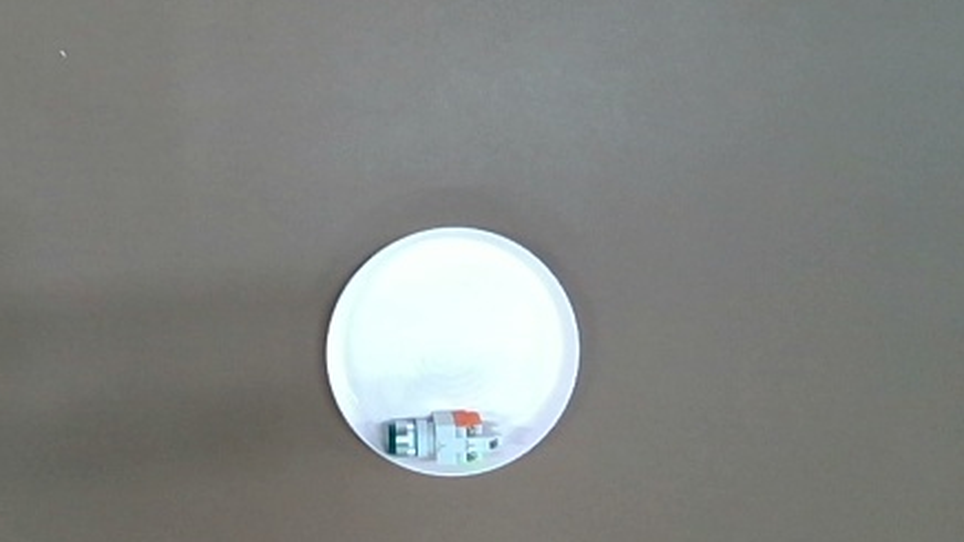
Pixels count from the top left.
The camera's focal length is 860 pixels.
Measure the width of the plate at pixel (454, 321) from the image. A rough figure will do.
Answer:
19 cm wide.
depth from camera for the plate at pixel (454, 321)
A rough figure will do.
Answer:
The plate at pixel (454, 321) sits about 64 cm away.
